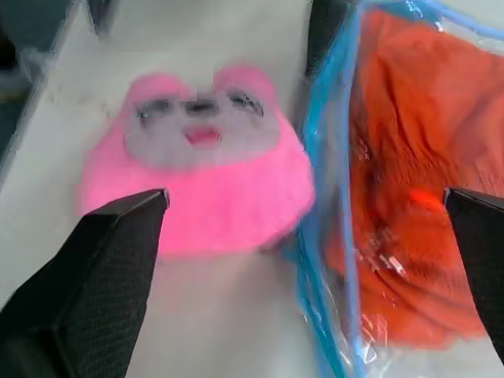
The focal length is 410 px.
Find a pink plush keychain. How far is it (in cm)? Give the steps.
Location: (227, 157)
Endpoints: (83, 173), (304, 153)
Size in the image = √((304 − 83)² + (173 − 153)²) = 222 px
Physical size ≈ 8.7 cm
Depth = focal length × physical size / size in the image = 410 × 8.7 / 222 = 16.1 cm
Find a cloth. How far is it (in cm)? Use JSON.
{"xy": [448, 113], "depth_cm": 23.0}
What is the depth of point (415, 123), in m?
0.216
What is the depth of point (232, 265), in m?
0.190
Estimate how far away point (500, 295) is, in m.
0.078
